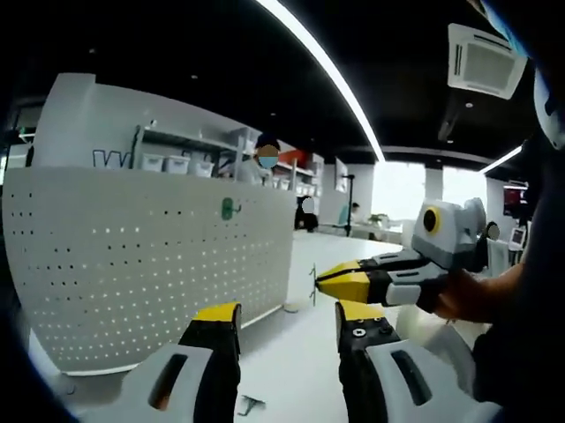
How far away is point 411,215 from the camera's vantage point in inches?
177.21

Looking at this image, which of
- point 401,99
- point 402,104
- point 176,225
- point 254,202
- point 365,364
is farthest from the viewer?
point 402,104

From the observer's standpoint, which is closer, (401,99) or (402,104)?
(401,99)

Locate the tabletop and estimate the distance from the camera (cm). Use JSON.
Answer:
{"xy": [291, 362], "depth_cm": 31.6}

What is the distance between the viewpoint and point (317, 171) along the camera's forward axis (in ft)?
16.501

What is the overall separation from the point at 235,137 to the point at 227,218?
303.0 cm

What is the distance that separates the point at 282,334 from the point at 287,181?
3537 mm

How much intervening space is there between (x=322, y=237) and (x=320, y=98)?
2363 millimetres

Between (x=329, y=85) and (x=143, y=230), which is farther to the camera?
(x=329, y=85)

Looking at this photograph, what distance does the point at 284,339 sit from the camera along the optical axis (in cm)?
39.8

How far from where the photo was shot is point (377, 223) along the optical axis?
135.97 inches

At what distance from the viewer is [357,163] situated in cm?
530.1

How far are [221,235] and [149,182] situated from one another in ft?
0.575

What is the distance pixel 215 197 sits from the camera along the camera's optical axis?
0.337 meters

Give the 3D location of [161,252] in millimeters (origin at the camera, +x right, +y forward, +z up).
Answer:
(-205, 259, -61)

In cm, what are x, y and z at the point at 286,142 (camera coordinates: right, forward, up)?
(2.4, 444.7, 184.0)

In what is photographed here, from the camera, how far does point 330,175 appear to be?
548.2cm

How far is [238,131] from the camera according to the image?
2.940 meters
